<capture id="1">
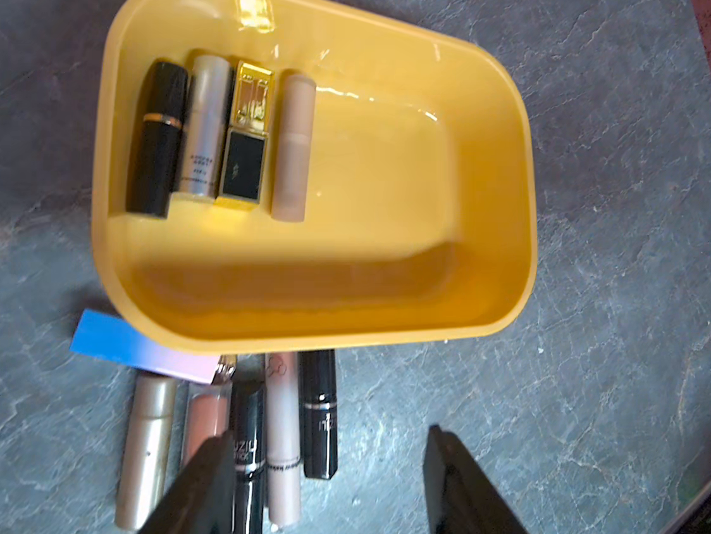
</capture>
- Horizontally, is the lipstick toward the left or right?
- left
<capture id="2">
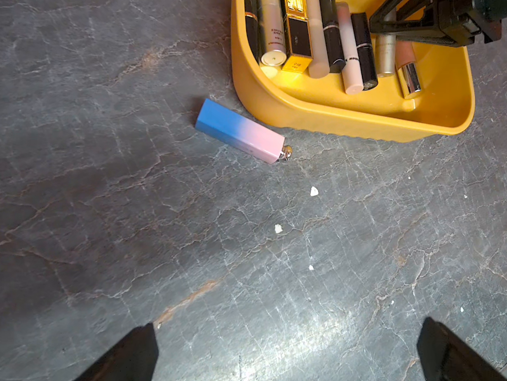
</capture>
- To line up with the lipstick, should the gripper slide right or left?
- right
